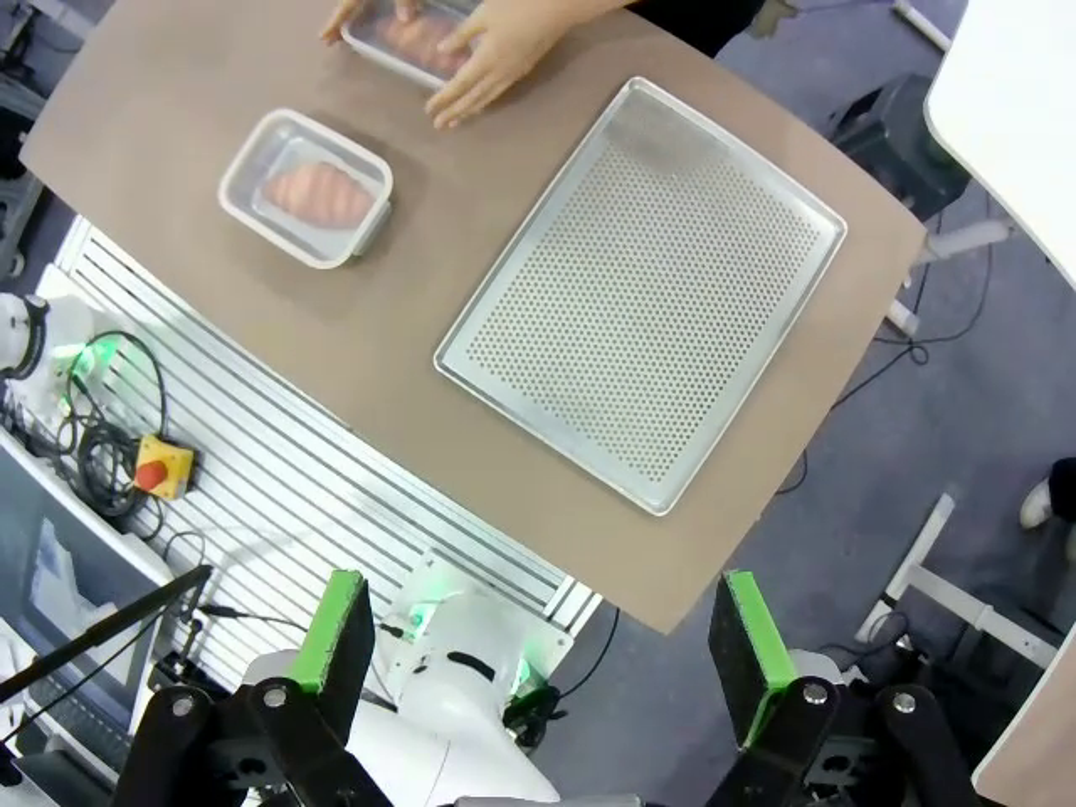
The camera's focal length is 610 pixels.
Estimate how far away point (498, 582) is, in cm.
81.4
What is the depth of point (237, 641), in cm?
82.8
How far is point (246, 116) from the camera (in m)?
0.639
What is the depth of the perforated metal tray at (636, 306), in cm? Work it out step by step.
Physical size ≈ 31.0 cm
Edge pixels: (528, 215), (762, 371)
Size in the image = sqrt((762 - 528)^2 + (371 - 215)^2) = 281 px
Distance = focal length * physical size / size in the image = 610 * 31.0 / 281 = 67.3 cm
